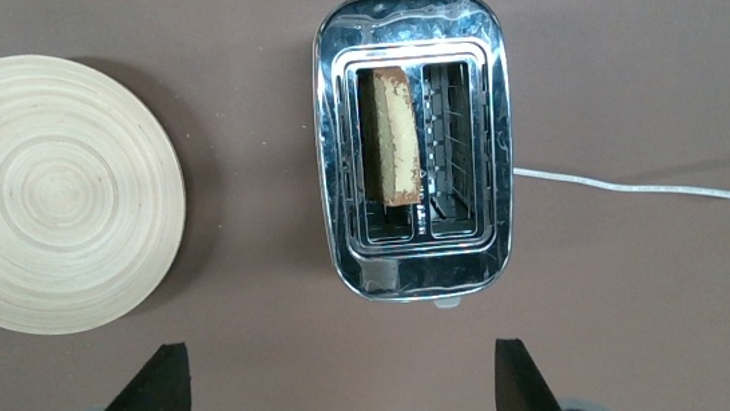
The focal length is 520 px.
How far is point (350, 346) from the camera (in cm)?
62.3
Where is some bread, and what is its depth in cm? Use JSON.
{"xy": [395, 151], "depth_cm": 36.3}
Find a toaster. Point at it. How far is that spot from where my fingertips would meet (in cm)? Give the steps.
Where the fingertips would meet: at (343, 350), depth: about 16.4 cm
Toaster: at (415, 93), depth: about 40.0 cm
Forward = object depth - fingertip depth = 40.0 - 16.4 = 23.6 cm
Right of the fingertips: about 4.0 cm
Down from the fingertips: about -11.2 cm
Total distance = sqrt(forward^2 + right^2 + down^2) = sqrt(23.6^2 + 4.0^2 + (-11.2)^2) = 26.4 cm
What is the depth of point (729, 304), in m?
0.630
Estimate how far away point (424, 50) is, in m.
0.394
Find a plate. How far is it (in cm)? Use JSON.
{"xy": [55, 194], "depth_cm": 56.4}
